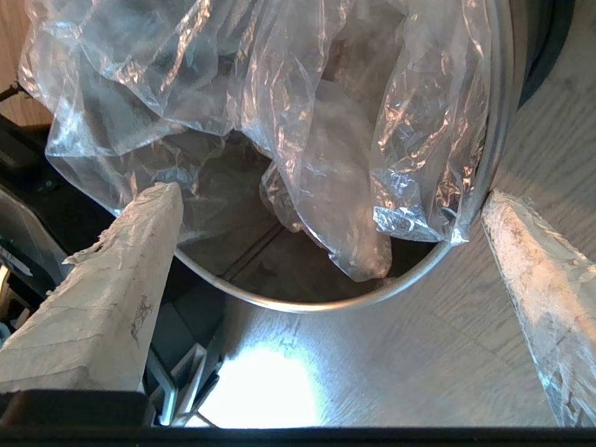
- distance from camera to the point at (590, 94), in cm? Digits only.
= 36.3
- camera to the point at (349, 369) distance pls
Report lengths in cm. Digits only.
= 69.5
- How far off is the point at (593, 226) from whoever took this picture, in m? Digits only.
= 0.413
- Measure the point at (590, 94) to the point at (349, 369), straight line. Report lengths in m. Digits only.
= 0.530
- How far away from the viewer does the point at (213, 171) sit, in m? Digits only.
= 0.190
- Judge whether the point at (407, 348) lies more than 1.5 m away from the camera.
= no
